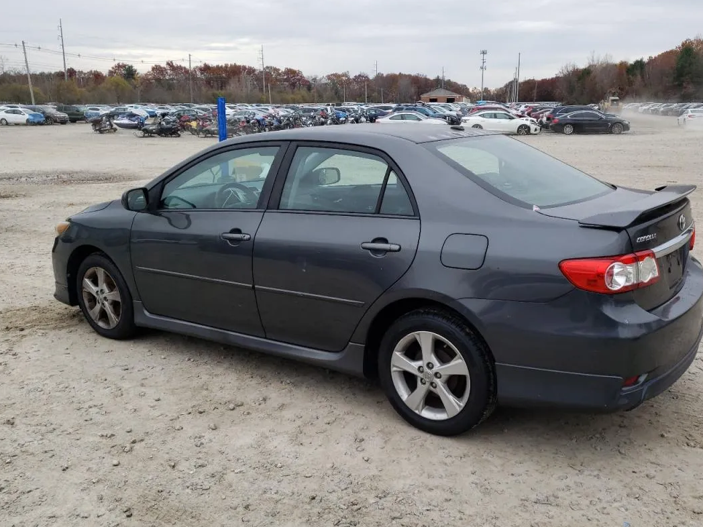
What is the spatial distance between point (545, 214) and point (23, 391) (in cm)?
338

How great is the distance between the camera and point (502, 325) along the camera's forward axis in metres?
3.31

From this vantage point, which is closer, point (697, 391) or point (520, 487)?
point (520, 487)

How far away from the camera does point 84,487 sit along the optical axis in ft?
11.0

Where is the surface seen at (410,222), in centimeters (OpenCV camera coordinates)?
(31, -21, 368)

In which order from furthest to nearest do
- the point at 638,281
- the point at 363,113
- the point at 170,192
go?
the point at 363,113, the point at 170,192, the point at 638,281

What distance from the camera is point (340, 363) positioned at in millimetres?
4015

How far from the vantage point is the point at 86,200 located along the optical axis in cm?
1318

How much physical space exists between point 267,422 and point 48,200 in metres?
11.1

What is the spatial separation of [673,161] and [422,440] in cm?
1830

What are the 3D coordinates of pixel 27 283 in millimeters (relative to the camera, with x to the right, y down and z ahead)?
(-3267, 209, 7144)

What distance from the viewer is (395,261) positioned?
3641 mm

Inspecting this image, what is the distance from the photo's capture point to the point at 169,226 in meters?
4.74

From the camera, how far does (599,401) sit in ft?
10.5

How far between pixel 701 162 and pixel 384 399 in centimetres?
1765

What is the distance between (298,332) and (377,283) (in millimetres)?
717

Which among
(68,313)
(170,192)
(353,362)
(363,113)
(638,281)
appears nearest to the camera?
(638,281)

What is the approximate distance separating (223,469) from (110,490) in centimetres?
53

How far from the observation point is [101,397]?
435cm

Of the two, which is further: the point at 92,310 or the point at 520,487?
the point at 92,310

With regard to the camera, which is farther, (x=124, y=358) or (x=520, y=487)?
(x=124, y=358)

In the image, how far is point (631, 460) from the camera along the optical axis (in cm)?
342

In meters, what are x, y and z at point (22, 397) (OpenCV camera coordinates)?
(-2.04, 0.84, 4.38)
